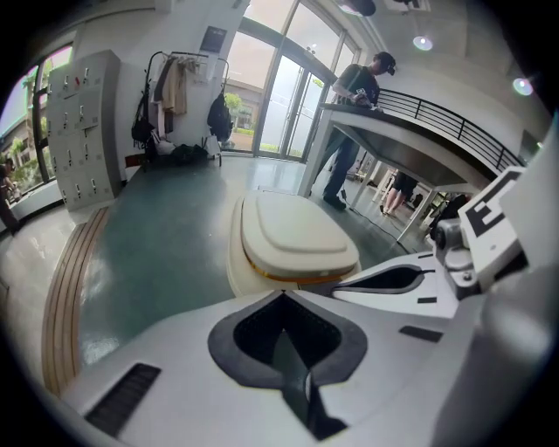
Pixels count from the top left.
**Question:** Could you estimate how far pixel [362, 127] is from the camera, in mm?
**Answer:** I'd estimate 422 mm.

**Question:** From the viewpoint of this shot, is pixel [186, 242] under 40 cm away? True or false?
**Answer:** False.

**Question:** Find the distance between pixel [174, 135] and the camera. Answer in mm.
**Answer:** It's roughly 1382 mm from the lens.

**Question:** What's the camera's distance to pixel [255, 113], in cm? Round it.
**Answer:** That's 217 cm.

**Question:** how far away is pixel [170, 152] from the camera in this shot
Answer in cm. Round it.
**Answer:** Estimated at 126 cm.

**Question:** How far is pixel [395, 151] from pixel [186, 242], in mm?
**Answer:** About 1340 mm, straight-line.

